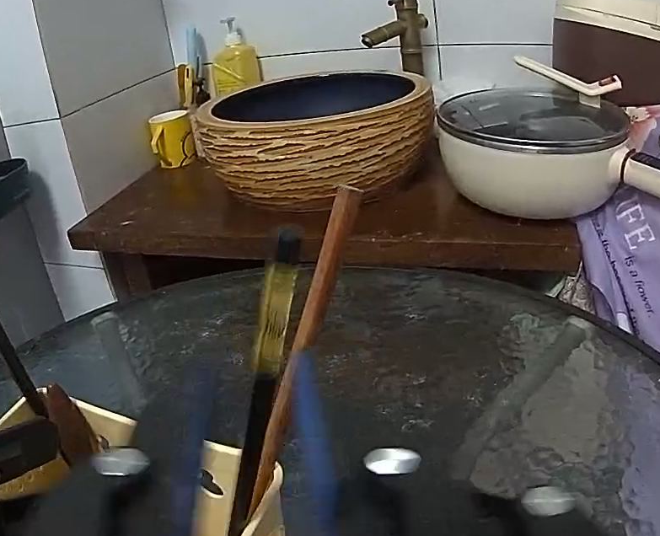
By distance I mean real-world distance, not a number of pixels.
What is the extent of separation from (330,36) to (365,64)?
91 mm

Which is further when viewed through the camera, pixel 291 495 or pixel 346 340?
pixel 346 340

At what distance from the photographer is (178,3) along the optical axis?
1.015 meters

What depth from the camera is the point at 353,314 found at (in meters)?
0.542

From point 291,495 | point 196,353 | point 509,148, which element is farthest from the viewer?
point 509,148

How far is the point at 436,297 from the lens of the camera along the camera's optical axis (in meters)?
0.552

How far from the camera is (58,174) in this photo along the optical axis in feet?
2.726

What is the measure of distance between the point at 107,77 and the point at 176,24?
263mm

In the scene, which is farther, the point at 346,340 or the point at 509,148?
the point at 509,148

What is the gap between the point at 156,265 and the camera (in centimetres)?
85.3

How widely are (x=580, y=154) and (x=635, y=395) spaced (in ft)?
0.991

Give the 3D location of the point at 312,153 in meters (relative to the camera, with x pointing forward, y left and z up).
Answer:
(0.675, 0.022, 0.151)

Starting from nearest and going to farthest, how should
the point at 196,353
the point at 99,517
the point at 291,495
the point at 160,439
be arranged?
the point at 99,517 → the point at 160,439 → the point at 291,495 → the point at 196,353

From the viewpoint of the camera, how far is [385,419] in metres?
0.411

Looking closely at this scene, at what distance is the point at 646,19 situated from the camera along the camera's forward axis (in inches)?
25.35

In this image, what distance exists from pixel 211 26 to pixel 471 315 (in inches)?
34.21

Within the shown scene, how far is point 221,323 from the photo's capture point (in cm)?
54.9

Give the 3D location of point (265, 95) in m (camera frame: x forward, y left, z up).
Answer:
(0.929, 0.115, 0.322)

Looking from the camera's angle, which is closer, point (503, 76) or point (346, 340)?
point (346, 340)

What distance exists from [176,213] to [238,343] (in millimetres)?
380

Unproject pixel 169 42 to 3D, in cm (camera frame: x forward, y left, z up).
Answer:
(106.0, 35.7, 51.3)

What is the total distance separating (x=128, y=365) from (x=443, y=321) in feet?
1.054

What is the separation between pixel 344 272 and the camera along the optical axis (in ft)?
2.020
